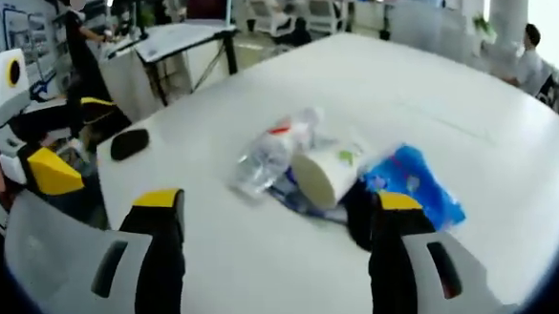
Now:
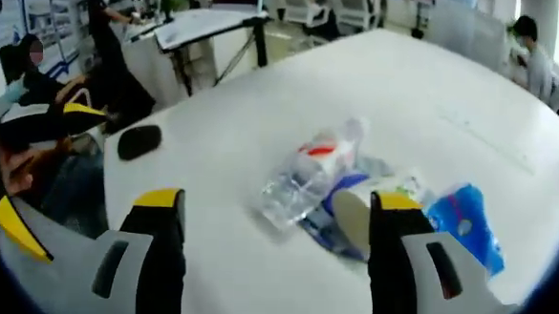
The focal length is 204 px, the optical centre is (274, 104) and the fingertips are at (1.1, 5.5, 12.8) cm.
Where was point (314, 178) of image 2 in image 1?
[275, 153]
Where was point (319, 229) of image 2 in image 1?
[285, 195]
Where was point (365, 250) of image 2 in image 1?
[325, 208]
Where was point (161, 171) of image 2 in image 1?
[151, 167]
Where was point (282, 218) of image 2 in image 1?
[253, 187]
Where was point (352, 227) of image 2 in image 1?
[312, 190]
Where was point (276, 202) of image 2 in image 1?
[248, 176]
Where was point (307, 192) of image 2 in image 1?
[271, 165]
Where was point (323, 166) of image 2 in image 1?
[282, 143]
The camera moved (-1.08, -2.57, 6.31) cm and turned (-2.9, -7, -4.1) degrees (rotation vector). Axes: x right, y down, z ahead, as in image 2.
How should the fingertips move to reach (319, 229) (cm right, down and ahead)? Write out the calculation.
In image 1: (285, 195)
Lens distortion: too large to triangulate
Depth ≈ 18.0 cm
Right of the camera ≈ 4.8 cm
Down from the camera ≈ 13.2 cm
Offset = (right, down, depth) − fingertips = (4.8, 13.2, 18.0) − (1.1, 5.5, 12.8) = (3.7, 7.7, 5.2) cm
Would the fingertips close on that exact spot? no
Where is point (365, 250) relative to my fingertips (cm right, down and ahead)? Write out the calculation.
In image 1: (325, 208)
Lens distortion: too large to triangulate
Depth ≈ 14.4 cm
Right of the camera ≈ 8.8 cm
Down from the camera ≈ 14.2 cm
Offset = (right, down, depth) − fingertips = (8.8, 14.2, 14.4) − (1.1, 5.5, 12.8) = (7.7, 8.7, 1.6) cm
Would the fingertips close on that exact spot? no
